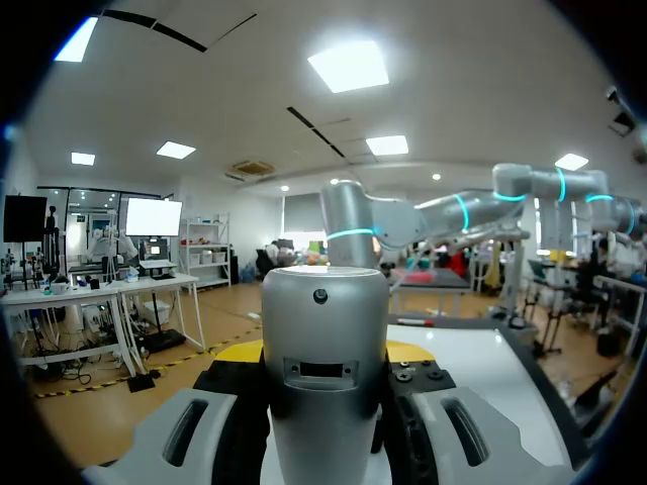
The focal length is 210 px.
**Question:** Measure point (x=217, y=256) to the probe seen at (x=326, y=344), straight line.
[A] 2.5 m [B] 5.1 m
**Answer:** B

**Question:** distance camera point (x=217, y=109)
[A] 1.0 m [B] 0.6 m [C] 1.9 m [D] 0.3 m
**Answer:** C

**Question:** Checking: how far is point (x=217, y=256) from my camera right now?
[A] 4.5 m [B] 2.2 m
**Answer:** A

